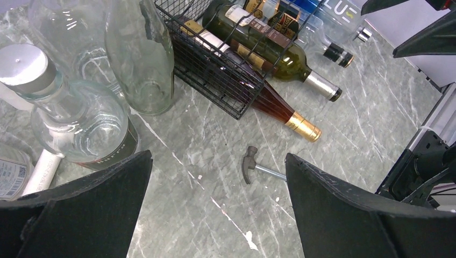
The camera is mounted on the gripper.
Robot, how far are your fingertips from the silver cap seen at (x=27, y=68)?
Answer:
That's about 14.1 centimeters.
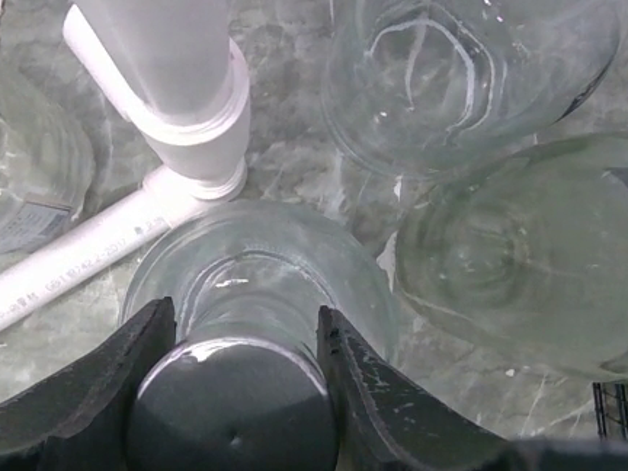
Robot, how far are your fingertips from the black cap seen at (x=233, y=429)?
Answer:
That's about 5.3 centimeters.
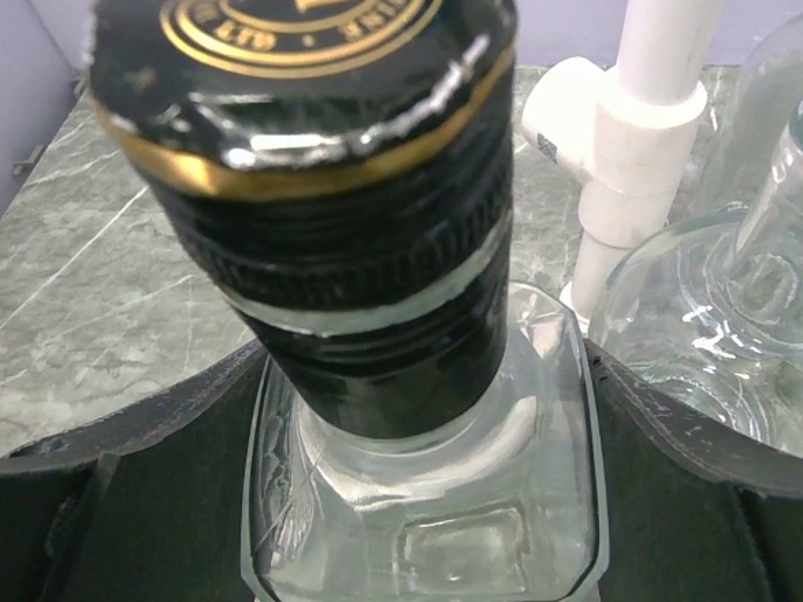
Robot, how far are your fingertips from the black-and-gold cap seen at (x=298, y=64)?
Answer:
That's about 10.4 centimeters.
